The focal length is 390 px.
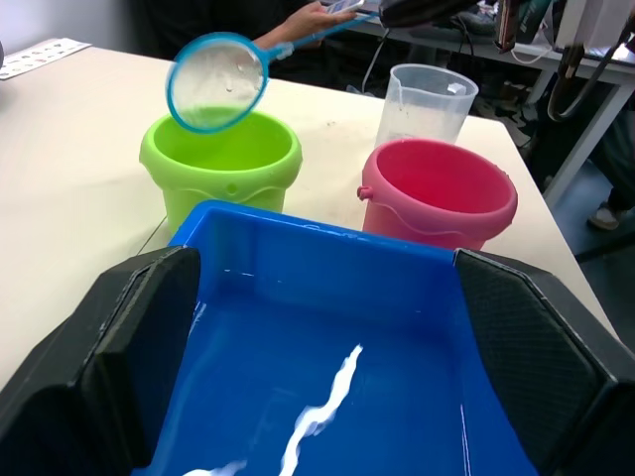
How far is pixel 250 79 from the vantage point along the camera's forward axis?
0.281 meters

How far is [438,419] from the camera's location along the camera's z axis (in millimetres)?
221

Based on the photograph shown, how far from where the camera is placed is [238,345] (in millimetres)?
244

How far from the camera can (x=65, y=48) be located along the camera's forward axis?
0.673 m

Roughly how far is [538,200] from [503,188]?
0.204 m

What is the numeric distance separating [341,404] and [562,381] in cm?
18.2

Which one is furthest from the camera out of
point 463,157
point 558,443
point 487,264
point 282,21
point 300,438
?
point 282,21

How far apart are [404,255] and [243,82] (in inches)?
6.61

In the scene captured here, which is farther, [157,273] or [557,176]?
[557,176]

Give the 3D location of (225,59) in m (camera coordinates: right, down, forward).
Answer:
(-0.061, -0.119, 0.262)

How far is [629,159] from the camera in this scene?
100.6 cm

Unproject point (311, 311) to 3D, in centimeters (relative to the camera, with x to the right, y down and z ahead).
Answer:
(-0.3, 5.3, 26.8)

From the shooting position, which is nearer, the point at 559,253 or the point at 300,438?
the point at 300,438

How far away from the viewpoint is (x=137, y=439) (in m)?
0.063

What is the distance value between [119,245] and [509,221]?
0.293m

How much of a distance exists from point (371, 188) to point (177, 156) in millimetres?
158

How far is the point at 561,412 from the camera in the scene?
2.36 inches

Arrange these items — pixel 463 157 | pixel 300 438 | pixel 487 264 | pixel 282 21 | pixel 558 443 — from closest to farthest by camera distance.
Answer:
pixel 558 443 < pixel 487 264 < pixel 300 438 < pixel 463 157 < pixel 282 21

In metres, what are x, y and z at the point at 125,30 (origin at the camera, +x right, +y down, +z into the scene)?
(-0.439, -0.473, 0.891)

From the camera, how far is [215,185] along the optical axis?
0.838ft

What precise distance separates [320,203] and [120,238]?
0.603 ft

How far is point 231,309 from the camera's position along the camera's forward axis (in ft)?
0.862

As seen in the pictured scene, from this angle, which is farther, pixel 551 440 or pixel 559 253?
pixel 559 253
